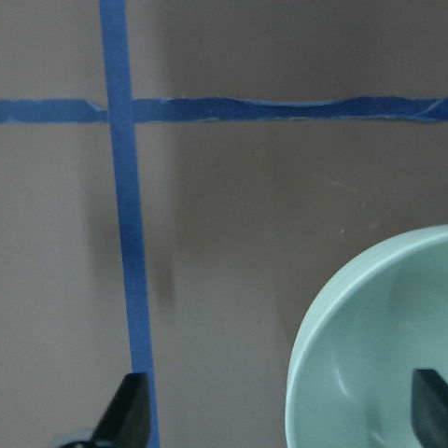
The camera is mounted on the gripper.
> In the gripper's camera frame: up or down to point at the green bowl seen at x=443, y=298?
up
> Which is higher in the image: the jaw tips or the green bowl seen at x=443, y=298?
the green bowl seen at x=443, y=298
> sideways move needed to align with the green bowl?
7.6 centimeters to the right
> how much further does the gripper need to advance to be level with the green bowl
3.5 centimeters
